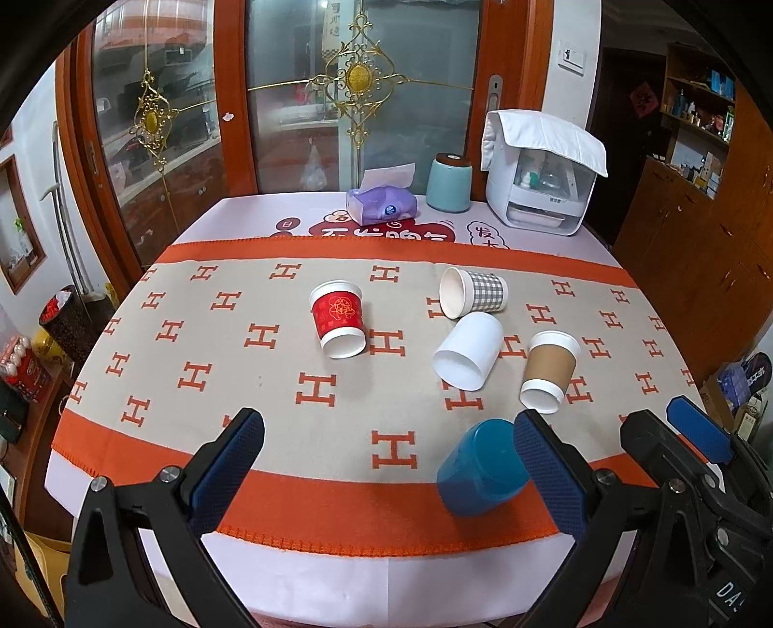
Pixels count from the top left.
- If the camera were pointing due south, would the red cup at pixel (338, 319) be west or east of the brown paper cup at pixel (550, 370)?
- East
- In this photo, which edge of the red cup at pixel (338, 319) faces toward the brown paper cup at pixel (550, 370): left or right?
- Right
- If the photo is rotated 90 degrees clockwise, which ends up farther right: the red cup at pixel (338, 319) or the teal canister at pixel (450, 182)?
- The teal canister
